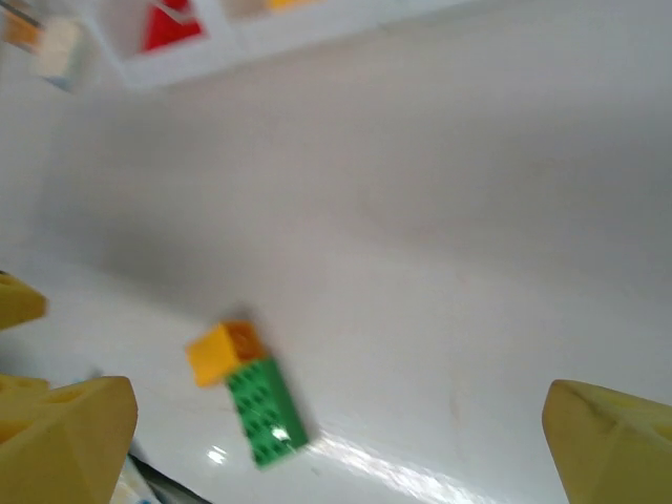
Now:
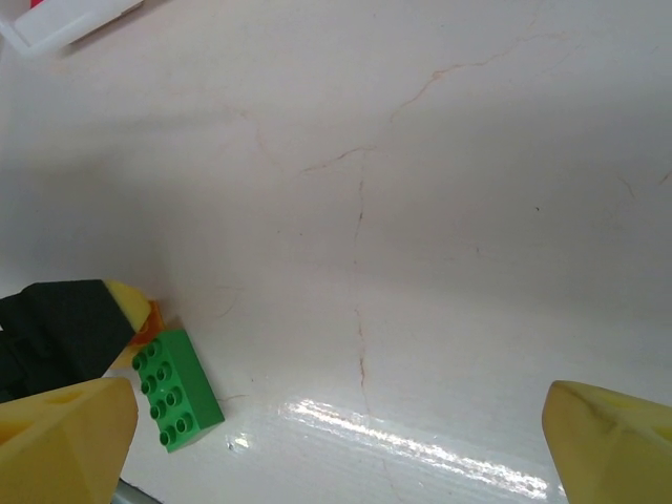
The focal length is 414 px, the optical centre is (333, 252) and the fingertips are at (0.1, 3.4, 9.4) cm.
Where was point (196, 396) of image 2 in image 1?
[289, 420]
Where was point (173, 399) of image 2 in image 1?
[268, 421]
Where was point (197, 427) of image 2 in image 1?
[291, 449]
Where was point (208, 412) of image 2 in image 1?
[295, 434]
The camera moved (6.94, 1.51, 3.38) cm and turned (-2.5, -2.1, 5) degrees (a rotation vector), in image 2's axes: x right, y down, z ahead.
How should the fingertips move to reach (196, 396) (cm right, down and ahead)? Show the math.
Same point in image 1: (289, 420)
Lens distortion: small
With the camera's turn undone = (289, 420) rotated by (2.5, 2.1, -5) degrees = (319, 401)
Parallax in x = 319 - 196 = 123 px
Pixels from centre = 319 - 333 = -14 px
Depth = (focal length * move right - pixels from centre * move ahead) / parallax = (414 * 6.94 - (-14) * 3.38) / 123 = (2873.16 - (-47.32)) / 123 = 2920.48 / 123 = 23.7 cm
Right of the camera = (x - centre x) * depth / focal length = (196 - 333) * 23.7 / 414 = -7.8 cm
Down from the camera = (y - centre y) * depth / focal length = (396 - 252) * 23.7 / 414 = 8.2 cm
Offset = (right, down, depth) - fingertips = (-7.8, 8.2, 23.7) - (0.1, 3.4, 9.4) = (-7.9, 4.8, 14.3) cm
Is that point where the fingertips would close? no
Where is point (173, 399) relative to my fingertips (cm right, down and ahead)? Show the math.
Same point in image 1: (268, 421)
Lens distortion: small
With the camera's turn undone = (268, 421) rotated by (2.5, 2.1, -5) degrees = (298, 404)
Parallax in x = 298 - 173 = 125 px
Pixels from centre = 298 - 333 = -35 px
Depth = (focal length * move right - pixels from centre * move ahead) / parallax = (414 * 6.94 - (-35) * 3.38) / 125 = (2873.16 - (-118.3)) / 125 = 2991.46 / 125 = 23.9 cm
Right of the camera = (x - centre x) * depth / focal length = (173 - 333) * 23.9 / 414 = -9.2 cm
Down from the camera = (y - centre y) * depth / focal length = (399 - 252) * 23.9 / 414 = 8.5 cm
Offset = (right, down, depth) - fingertips = (-9.2, 8.5, 23.9) - (0.1, 3.4, 9.4) = (-9.3, 5.1, 14.5) cm
Is that point where the fingertips would close? no
